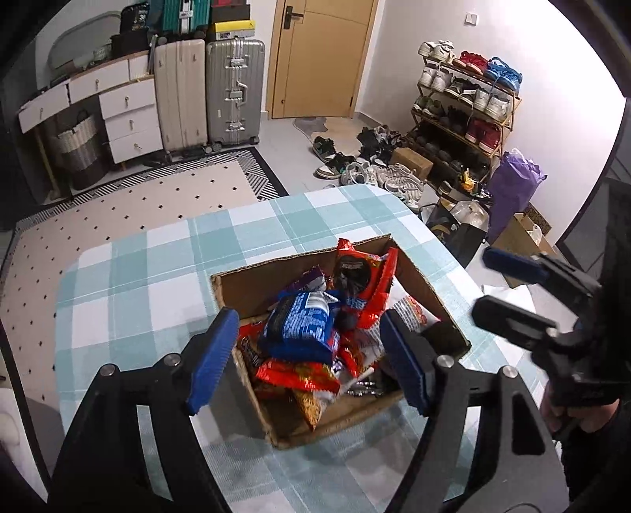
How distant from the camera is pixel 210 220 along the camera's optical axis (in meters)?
0.39

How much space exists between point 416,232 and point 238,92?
1.31 m

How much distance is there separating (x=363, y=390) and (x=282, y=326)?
14.0 cm

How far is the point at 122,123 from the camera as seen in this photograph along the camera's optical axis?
0.95 meters

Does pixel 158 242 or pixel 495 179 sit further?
pixel 495 179

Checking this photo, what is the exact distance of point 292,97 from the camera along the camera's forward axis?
6.083 ft

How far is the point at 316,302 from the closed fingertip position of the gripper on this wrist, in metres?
0.06

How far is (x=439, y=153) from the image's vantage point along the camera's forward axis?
1.34 m

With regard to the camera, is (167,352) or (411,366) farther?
(167,352)

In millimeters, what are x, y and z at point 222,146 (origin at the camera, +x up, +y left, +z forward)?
(656, 570, 1424)

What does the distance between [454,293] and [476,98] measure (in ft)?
4.27

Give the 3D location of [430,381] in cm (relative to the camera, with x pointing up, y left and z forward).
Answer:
(-4.6, -4.2, 6.7)

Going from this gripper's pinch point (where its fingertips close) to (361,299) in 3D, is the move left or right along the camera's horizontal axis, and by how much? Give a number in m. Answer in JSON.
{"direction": "right", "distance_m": 0.041}

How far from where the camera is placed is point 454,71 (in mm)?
1059

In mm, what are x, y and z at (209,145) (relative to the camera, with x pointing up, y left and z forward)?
(655, 644, 1380)

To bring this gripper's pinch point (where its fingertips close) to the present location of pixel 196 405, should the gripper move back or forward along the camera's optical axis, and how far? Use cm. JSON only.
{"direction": "back", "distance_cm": 7.0}

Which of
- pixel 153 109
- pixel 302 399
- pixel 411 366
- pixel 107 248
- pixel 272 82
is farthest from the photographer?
pixel 272 82

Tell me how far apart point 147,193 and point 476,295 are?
1.41m

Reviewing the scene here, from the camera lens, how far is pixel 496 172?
40.47 inches

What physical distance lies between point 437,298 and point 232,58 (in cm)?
147.1

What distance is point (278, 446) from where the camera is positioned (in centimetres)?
11.7

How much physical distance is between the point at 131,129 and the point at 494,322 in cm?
163.7

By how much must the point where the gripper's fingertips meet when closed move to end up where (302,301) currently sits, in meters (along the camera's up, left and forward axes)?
(-0.008, 0.005, 0.060)

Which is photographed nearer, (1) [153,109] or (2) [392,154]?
(1) [153,109]

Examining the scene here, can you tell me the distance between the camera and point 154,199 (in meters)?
1.04

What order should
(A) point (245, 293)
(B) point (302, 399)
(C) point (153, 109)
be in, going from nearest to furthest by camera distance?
(B) point (302, 399) → (A) point (245, 293) → (C) point (153, 109)

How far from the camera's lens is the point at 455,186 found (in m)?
1.04
